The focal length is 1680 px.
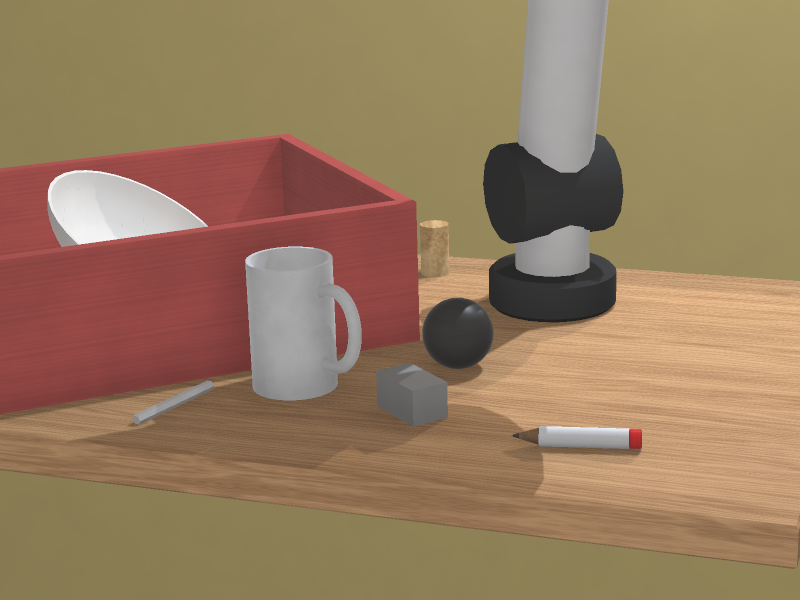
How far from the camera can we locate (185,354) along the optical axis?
1.324 metres

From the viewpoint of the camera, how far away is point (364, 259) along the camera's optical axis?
4.479ft

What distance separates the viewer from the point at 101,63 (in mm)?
2021

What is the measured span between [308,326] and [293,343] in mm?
17

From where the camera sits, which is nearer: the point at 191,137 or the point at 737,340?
the point at 737,340

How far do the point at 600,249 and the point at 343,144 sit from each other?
0.322 metres

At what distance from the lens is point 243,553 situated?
7.115 ft

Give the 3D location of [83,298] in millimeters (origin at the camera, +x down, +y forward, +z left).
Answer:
(-1, 1277, 240)

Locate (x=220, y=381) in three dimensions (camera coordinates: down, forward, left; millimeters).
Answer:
(64, 1328, 142)

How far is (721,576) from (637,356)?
686 millimetres

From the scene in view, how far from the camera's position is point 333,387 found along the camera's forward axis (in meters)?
1.303

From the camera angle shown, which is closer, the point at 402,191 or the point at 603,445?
the point at 603,445

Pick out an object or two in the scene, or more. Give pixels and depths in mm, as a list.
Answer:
- marker (583, 437): 1174 mm
- ball (457, 333): 1307 mm

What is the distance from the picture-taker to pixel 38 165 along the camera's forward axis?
60.35 inches

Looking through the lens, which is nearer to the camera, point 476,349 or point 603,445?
point 603,445

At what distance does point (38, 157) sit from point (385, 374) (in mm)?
974

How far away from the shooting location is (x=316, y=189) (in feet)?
5.071

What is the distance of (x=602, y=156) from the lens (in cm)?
143.5
